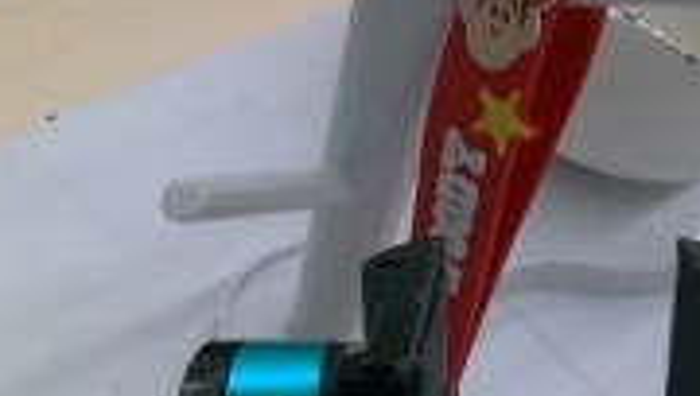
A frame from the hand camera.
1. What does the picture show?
A white post with a peg stands beside a red strap decorated with a cartoon face and a star, with black gripper parts in the foreground.
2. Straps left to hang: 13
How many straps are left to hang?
13 straps
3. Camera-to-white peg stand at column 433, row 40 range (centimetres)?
14.2 centimeters
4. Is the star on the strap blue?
No, the star is yellow.
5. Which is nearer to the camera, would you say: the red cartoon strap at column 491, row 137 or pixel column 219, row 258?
The red cartoon strap at column 491, row 137
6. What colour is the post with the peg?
White
